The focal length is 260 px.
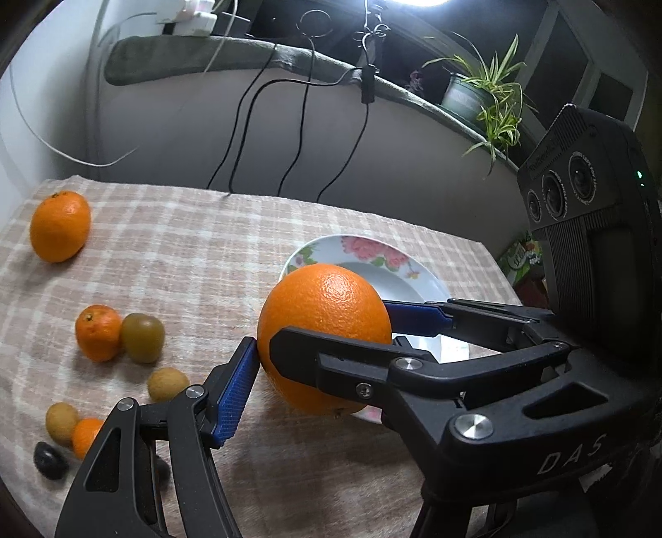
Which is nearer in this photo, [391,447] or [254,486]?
[254,486]

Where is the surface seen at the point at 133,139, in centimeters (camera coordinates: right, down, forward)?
(-33.1, -23.2, 29.5)

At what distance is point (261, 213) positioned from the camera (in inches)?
10.92

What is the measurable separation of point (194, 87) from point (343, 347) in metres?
0.42

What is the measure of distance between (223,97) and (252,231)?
0.797 ft

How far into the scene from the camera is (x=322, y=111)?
0.35m

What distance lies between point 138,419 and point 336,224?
0.957 ft

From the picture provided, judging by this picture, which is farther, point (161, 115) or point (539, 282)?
point (539, 282)

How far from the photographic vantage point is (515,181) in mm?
505

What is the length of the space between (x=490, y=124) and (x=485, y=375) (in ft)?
1.49

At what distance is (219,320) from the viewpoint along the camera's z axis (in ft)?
0.58

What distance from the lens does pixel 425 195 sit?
1.677ft

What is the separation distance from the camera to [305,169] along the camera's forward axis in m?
0.43

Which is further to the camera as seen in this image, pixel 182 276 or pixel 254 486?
pixel 182 276

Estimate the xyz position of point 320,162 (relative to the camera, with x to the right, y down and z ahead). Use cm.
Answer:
(-1.1, -19.9, 42.2)

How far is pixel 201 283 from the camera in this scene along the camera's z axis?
0.19 meters

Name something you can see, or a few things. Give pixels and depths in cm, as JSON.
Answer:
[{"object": "white flowered plate", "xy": [364, 248], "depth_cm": 24.9}, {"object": "large orange", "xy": [327, 314], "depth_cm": 10.3}, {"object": "green fruit", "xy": [142, 337], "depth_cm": 12.3}, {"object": "potted plant", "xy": [488, 95], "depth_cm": 35.6}]

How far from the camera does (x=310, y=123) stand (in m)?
0.36
